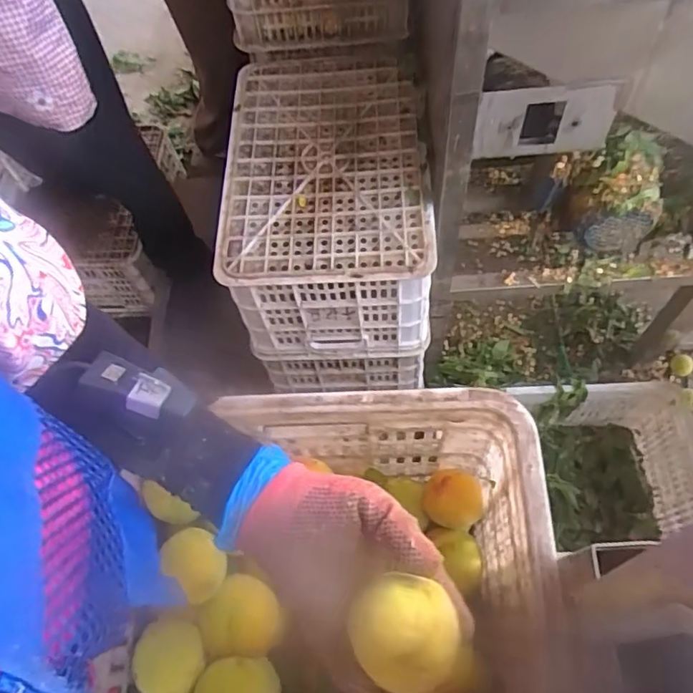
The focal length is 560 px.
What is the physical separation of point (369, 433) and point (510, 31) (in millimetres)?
533

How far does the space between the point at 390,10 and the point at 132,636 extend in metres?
1.009

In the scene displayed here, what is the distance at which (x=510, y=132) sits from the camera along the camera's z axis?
78.5 cm

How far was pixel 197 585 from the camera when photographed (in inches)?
17.97

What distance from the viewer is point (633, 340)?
1478mm

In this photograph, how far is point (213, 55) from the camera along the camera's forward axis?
132.4 cm

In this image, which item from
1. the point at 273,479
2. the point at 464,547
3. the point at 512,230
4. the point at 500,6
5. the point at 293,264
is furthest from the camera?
the point at 512,230

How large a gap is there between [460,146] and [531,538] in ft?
2.031

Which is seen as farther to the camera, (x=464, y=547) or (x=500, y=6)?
(x=500, y=6)

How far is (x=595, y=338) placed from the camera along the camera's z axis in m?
1.511

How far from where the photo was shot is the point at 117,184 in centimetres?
124.3

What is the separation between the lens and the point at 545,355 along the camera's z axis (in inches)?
59.47

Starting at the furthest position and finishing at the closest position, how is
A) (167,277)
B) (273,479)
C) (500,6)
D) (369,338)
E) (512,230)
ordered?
(167,277)
(512,230)
(369,338)
(500,6)
(273,479)

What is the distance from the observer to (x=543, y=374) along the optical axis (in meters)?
1.516

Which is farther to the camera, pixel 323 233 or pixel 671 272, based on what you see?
pixel 671 272

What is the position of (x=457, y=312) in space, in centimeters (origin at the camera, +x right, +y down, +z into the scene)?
(31.3, -9.6, 157.4)

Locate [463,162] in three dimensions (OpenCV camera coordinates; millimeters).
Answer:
(179, -281, 848)

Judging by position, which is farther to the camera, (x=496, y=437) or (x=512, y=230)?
(x=512, y=230)

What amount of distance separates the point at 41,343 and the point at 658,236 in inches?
46.73

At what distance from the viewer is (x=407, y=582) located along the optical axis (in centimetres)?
34.2

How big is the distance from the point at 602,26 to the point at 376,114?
1.350 feet

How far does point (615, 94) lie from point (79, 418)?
765mm

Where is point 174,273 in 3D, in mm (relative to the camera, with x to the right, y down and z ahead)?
(-462, -197, 1492)
